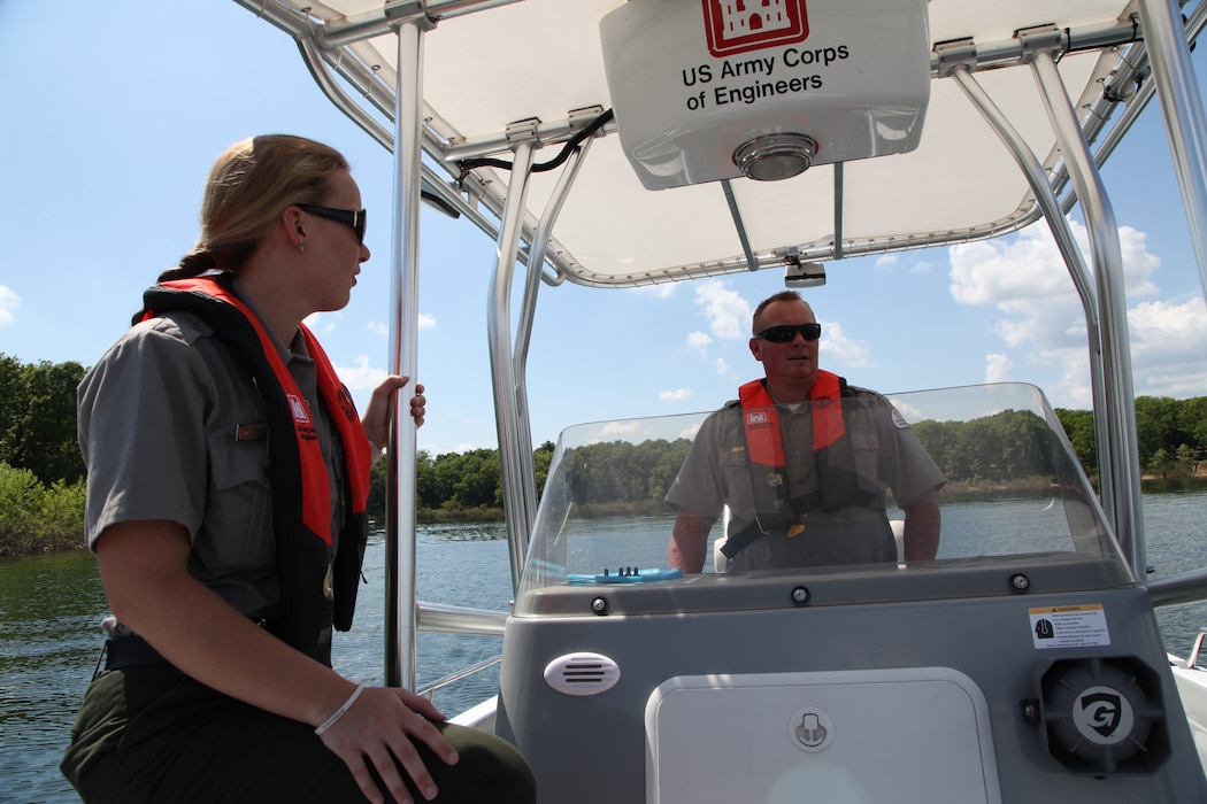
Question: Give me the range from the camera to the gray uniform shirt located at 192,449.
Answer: ~4.9 feet

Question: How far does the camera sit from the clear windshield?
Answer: ~6.9 feet

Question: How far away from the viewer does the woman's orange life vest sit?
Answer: ~5.2 feet

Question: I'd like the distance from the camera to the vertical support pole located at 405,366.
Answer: ~6.9 feet

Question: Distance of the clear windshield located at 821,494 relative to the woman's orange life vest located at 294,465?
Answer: ~3.3 feet

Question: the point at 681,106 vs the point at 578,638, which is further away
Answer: the point at 681,106

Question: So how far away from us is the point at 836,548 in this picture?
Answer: ~6.8 feet

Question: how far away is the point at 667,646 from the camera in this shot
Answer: ~6.2 feet

